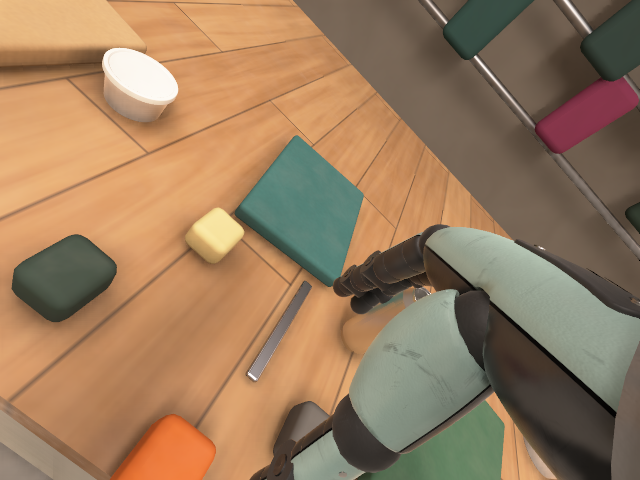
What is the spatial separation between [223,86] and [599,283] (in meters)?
0.736

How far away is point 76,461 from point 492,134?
218.2 centimetres

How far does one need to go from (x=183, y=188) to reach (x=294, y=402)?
32.8 centimetres

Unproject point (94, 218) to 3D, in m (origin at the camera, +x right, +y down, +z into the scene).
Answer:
(-0.257, -0.024, 0.386)

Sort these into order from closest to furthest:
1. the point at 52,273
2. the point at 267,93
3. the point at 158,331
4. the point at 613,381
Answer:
the point at 613,381 → the point at 52,273 → the point at 158,331 → the point at 267,93

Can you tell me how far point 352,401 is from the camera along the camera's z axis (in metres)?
0.083

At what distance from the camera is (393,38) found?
1860mm

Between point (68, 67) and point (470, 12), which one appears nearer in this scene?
point (68, 67)

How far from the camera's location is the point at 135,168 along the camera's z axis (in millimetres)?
454

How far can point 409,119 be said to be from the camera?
2.052 m

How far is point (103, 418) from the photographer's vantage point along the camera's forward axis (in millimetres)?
301

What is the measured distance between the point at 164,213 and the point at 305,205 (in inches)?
9.25

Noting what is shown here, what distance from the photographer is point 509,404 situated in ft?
0.195

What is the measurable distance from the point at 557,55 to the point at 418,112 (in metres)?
0.692

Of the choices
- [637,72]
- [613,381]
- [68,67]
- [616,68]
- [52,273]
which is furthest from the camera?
[637,72]

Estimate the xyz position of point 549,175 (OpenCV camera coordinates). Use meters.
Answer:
(1.317, -0.370, 1.945)

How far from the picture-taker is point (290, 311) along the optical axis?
48.2cm

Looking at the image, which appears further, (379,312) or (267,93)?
(267,93)

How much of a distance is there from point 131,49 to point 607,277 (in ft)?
8.851

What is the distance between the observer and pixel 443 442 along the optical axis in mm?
499

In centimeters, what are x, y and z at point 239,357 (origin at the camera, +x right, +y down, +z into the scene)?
(-9.7, 14.2, 40.8)

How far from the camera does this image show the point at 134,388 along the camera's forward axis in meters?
0.326
